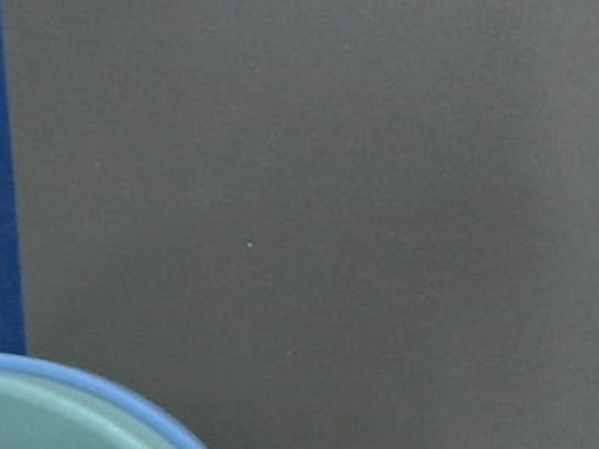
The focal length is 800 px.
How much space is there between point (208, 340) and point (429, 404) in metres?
0.060

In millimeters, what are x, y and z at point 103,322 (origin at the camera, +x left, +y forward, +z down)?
(53, 214, 27)

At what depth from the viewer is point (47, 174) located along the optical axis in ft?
0.705

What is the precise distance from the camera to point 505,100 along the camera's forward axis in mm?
215

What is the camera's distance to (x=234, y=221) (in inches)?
8.44

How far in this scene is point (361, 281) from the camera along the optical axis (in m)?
0.214

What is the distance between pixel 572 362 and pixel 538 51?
3.18 inches

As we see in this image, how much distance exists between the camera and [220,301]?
21.4 centimetres

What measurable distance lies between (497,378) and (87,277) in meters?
0.111

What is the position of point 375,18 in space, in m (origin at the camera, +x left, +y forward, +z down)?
(-0.020, 0.216, -0.054)

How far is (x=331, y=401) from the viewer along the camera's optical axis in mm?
213

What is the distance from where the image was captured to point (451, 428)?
8.36 inches

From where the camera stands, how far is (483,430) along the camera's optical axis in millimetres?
213

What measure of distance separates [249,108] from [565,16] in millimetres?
84

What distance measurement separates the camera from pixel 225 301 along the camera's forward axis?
0.214m

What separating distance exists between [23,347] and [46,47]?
8.3 centimetres

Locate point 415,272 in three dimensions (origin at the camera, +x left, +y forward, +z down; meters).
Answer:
(-0.030, 0.214, 0.013)

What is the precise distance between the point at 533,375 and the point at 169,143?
11.3 cm
